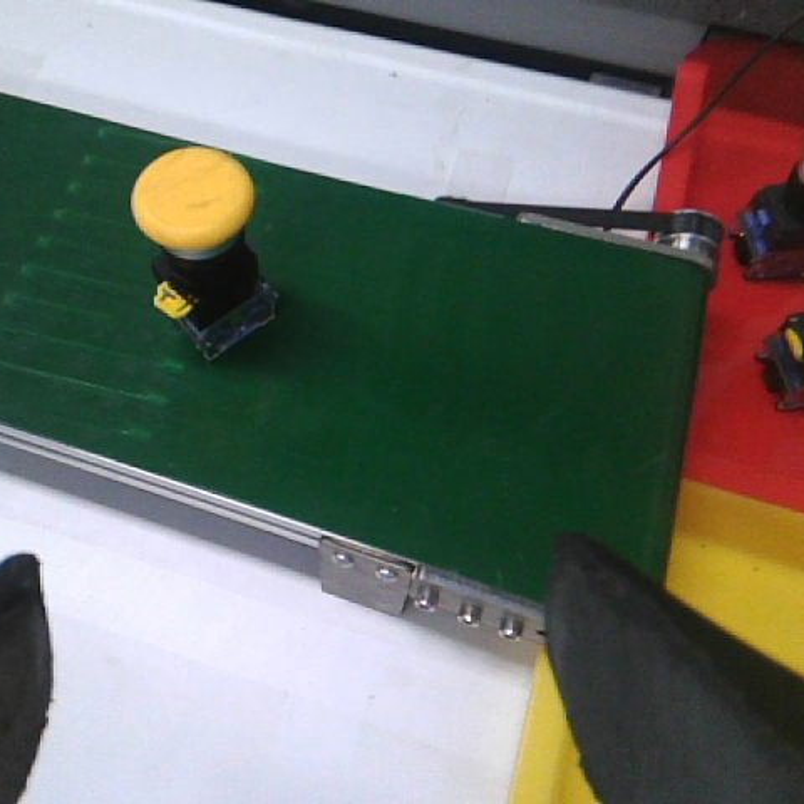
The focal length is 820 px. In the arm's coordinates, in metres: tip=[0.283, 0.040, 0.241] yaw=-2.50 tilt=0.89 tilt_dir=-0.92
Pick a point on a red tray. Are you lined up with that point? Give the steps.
Red tray: at (749, 334)
Where the gripper would land, going straight down: (314, 775)
Offset right in the picture: about 0.205 m
Offset up in the picture: about 0.180 m
Picture right, in the arm's axes = (cos(yaw), sin(yaw)) = (cos(-2.50), sin(-2.50)) = (-0.801, -0.598)
Picture up, in the arm's axes = (-sin(yaw), cos(yaw)) = (0.598, -0.801)
Move = offset right * picture right + offset up * picture up = 0.205 * (-0.801, -0.598) + 0.180 * (0.598, -0.801) = (-0.057, -0.267) m
New position = tip + move = (0.283, 0.040) + (-0.057, -0.267) = (0.226, -0.227) m
Distance to move = sqrt((-0.057)^2 + (-0.267)^2) = 0.273 m
Lined up (within 0.02 m)? 0.273 >= 0.02, so no
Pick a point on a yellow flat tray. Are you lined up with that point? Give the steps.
Yellow flat tray: at (695, 585)
Where the gripper would land, going straight down: (314, 775)
Offset right in the picture: about 0.155 m
Offset up in the picture: about 0.067 m
Picture right, in the arm's axes = (cos(yaw), sin(yaw)) = (cos(-2.50), sin(-2.50)) = (-0.801, -0.598)
Picture up, in the arm's axes = (-sin(yaw), cos(yaw)) = (0.598, -0.801)
Move = offset right * picture right + offset up * picture up = 0.155 * (-0.801, -0.598) + 0.067 * (0.598, -0.801) = (-0.084, -0.146) m
New position = tip + move = (0.283, 0.040) + (-0.084, -0.146) = (0.199, -0.106) m
Distance to move = sqrt((-0.084)^2 + (-0.146)^2) = 0.168 m
Lined up (within 0.02 m)? 0.168 >= 0.02, so no
